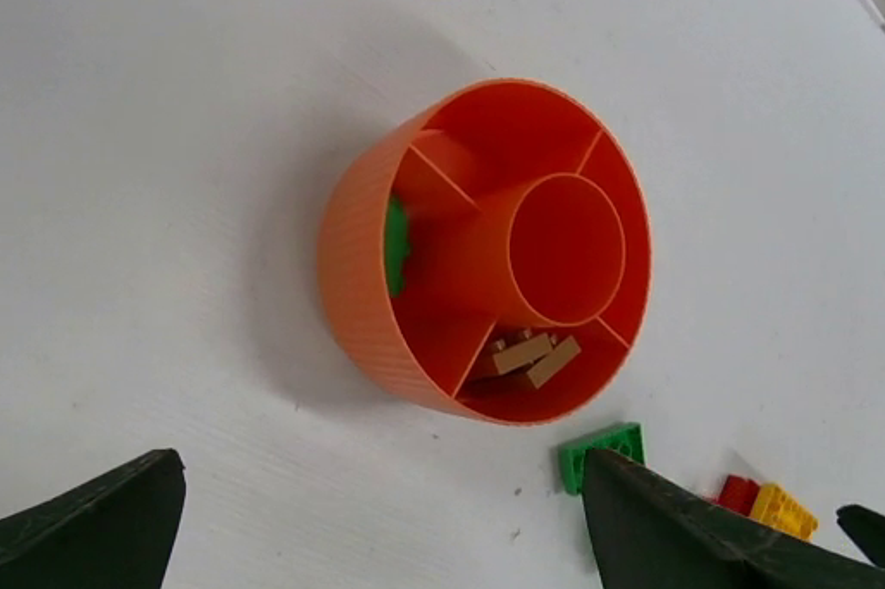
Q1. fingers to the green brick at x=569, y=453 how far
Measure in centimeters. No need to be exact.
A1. 30

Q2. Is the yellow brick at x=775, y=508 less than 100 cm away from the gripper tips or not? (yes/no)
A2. yes

